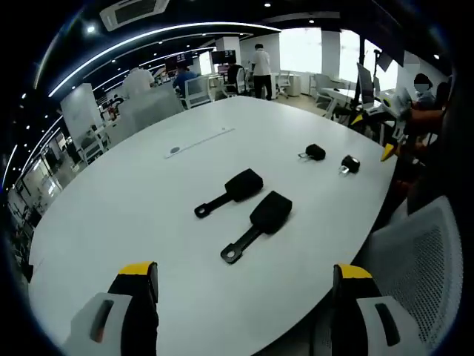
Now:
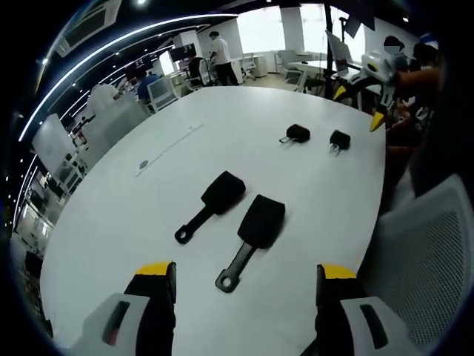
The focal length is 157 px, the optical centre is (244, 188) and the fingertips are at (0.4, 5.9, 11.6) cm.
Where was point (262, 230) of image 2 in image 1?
[270, 219]
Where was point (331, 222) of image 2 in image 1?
[329, 226]
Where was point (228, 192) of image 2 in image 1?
[248, 185]
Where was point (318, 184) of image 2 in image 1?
[324, 195]
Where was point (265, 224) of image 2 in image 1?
[273, 215]
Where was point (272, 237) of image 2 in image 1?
[277, 226]
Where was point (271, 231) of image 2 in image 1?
[277, 221]
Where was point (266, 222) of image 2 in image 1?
[274, 213]
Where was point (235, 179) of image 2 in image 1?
[256, 176]
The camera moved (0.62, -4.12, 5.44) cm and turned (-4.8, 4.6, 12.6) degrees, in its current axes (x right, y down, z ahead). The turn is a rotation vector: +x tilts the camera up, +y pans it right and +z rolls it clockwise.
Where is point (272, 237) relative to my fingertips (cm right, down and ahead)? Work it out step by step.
Match in image 1: (277, 226)
Lens distortion: small
Without the rotation = (277, 226) rotated by (4.8, -4.6, -12.6) degrees = (270, 205)
Disparity in y = 205 - 237 = -32 px
Pixels from centre = 205 - 188 = 17 px
Depth = (focal length × move down - pixels from centre × move ahead) / disparity = (157 × (-4.12) - 17 × 5.44) / (-32) = (-646.84 - 92.48) / (-32) = -739.32 / (-32) = 23.1 cm
Right of the camera ≈ 4.3 cm
Down from the camera ≈ 7.5 cm
Offset = (right, down, depth) - fingertips = (4.3, 7.5, 23.1) - (0.4, 5.9, 11.6) = (3.9, 1.6, 11.5) cm
Between the fingers? no
